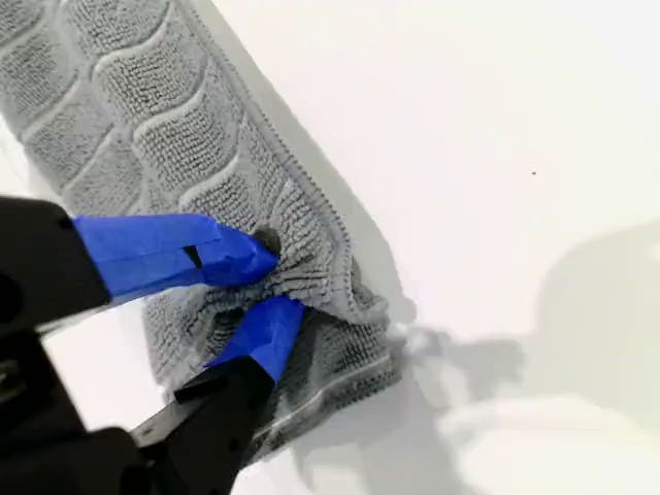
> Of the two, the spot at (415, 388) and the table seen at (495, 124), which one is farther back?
The more distant is the spot at (415, 388).
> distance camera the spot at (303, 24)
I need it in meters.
Close to 0.156 m.
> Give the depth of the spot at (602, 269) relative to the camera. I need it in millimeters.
I'd estimate 129 mm.
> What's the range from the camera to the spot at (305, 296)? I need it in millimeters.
Maybe 142 mm.
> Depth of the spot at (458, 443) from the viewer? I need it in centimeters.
I'd estimate 15.6 cm.
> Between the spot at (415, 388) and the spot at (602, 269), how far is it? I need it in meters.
Estimated: 0.069 m.
